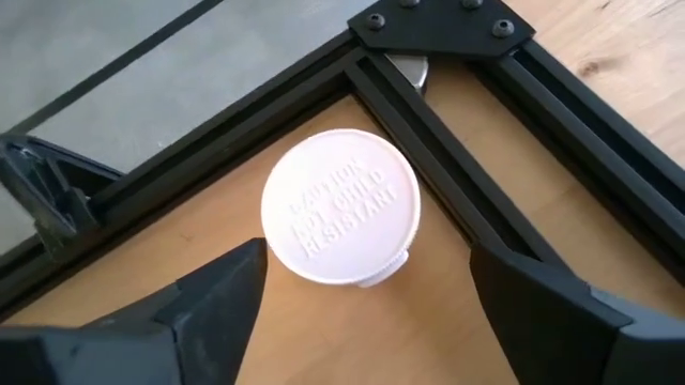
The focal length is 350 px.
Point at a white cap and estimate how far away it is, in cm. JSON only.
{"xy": [340, 199], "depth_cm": 9.6}
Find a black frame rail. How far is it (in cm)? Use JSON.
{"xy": [472, 31], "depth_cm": 15.3}
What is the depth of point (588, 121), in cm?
14.0
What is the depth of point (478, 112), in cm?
16.6
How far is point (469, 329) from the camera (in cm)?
13.8
